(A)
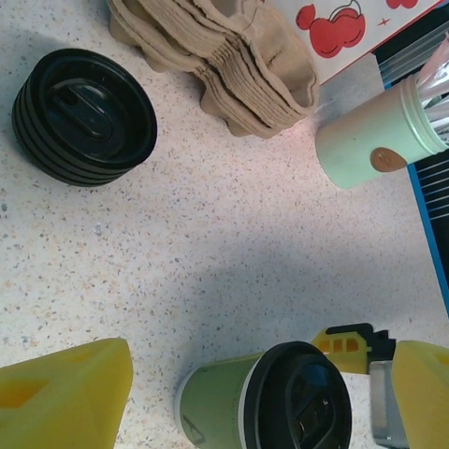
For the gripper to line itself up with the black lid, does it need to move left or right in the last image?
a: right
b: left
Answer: a
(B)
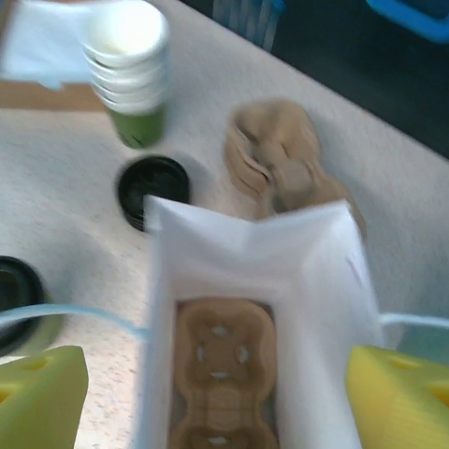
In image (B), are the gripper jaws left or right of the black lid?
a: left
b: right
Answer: b
